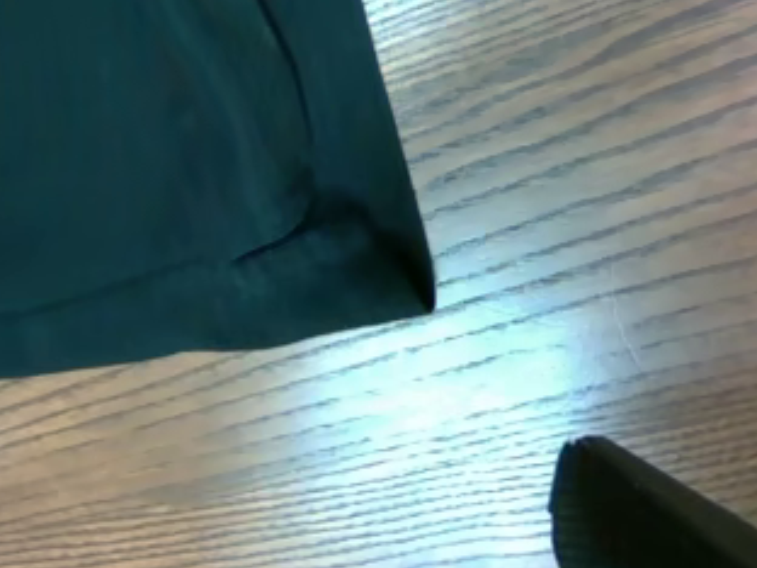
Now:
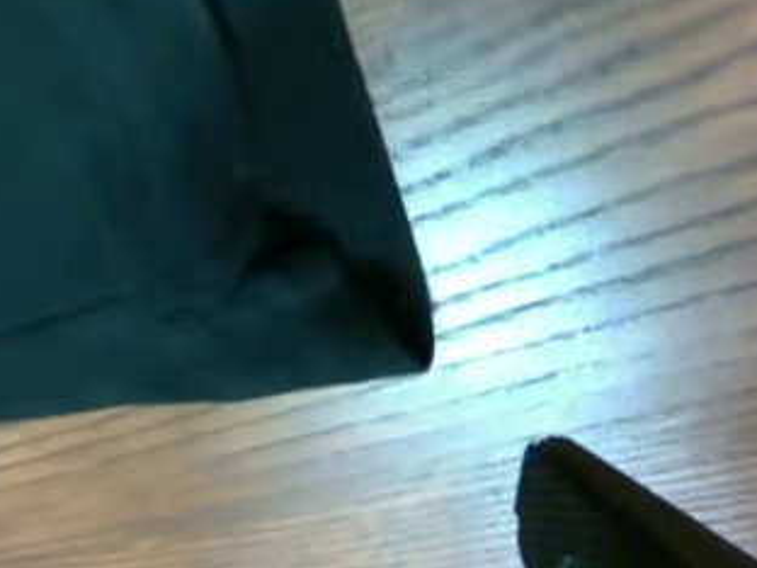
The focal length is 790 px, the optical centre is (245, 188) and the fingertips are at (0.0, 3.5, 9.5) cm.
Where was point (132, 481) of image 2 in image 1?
[156, 447]
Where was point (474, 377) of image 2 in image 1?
[432, 359]
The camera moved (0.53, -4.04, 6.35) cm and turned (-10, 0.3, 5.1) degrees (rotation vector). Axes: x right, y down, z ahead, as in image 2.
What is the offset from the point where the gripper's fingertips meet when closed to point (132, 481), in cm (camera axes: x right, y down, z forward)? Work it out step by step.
Match in image 1: (156, 447)
Lens distortion: small
Without the rotation = (156, 447) rotated by (10, -0.3, -5.1) degrees = (172, 308)
Parallax in y = 308 − 481 = -173 px
Pixels from centre = 308 − 188 = 120 px
Depth = (focal length × move down − pixels from centre × move ahead) ÷ parallax = (790 × (-4.04) − 120 × 6.35) ÷ (-173) = (-3191.6 − 762) ÷ (-173) = -3953.6 ÷ (-173) = 22.9 cm
Right of the camera = (x − centre x) × depth ÷ focal length = (132 − 245) × 22.9 ÷ 790 = -3.3 cm
Down from the camera = (y − centre y) × depth ÷ focal length = (481 − 188) × 22.9 ÷ 790 = 8.5 cm
From the fingertips = (right, down, depth) − fingertips = (-3.3, 8.5, 22.9) − (0.0, 3.5, 9.5) = (-3.3, 5.0, 13.4) cm
Between the fingers? no
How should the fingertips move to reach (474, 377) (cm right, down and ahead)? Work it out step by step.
Match in image 1: (432, 359)
Lens distortion: small
Without the rotation = (432, 359) rotated by (10, -0.3, -5.1) degrees = (432, 202)
Parallax in y = 202 − 377 = -175 px
Pixels from centre = 202 − 188 = 14 px
Depth = (focal length × move down − pixels from centre × move ahead) ÷ parallax = (790 × (-4.04) − 14 × 6.35) ÷ (-175) = (-3191.6 − 88.9) ÷ (-175) = -3280.5 ÷ (-175) = 18.7 cm
Right of the camera = (x − centre x) × depth ÷ focal length = (474 − 245) × 18.7 ÷ 790 = 5.4 cm
Down from the camera = (y − centre y) × depth ÷ focal length = (377 − 188) × 18.7 ÷ 790 = 4.5 cm
From the fingertips = (right, down, depth) − fingertips = (5.4, 4.5, 18.7) − (0.0, 3.5, 9.5) = (5.4, 1.0, 9.2) cm
Between the fingers? no
